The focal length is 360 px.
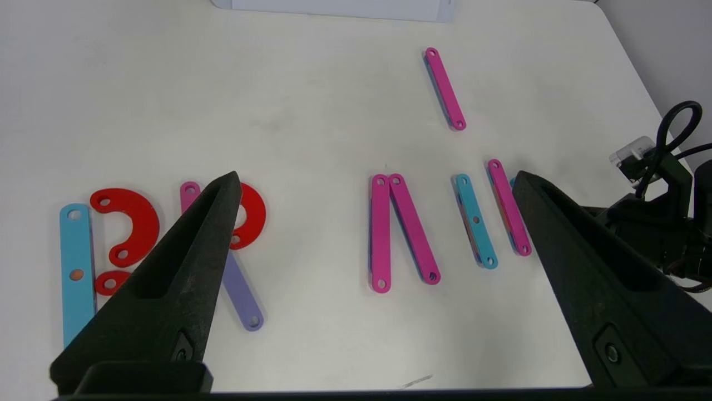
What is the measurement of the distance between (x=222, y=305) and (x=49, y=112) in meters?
0.24

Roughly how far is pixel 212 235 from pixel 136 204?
0.27 m

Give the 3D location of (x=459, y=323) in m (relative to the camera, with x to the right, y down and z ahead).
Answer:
(0.115, 0.135, 0.385)

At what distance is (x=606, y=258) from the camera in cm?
8.6

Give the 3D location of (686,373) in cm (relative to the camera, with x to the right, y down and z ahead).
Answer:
(5.7, 3.0, 6.1)

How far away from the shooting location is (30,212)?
29.5cm

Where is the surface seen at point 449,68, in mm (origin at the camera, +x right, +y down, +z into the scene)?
(140, -187, 517)

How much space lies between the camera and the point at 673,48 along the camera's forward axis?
64.4 centimetres

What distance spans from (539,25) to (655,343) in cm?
70.9

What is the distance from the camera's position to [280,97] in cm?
41.0

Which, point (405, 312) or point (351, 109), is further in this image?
point (351, 109)

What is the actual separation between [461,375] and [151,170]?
368mm

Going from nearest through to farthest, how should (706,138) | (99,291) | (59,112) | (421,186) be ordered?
(99,291)
(59,112)
(421,186)
(706,138)

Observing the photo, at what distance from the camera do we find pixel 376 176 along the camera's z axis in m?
0.40

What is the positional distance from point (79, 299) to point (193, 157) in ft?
0.50

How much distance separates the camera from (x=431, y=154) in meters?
0.45

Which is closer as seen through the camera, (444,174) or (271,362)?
(271,362)

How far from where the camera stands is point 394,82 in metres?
0.47

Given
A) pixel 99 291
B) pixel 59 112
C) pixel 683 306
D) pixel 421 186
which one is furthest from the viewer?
pixel 421 186

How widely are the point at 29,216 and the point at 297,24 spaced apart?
13.69 inches

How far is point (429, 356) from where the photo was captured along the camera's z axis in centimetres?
36.2

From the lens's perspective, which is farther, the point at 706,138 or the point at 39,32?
the point at 706,138

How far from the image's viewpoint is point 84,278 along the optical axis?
0.924 ft
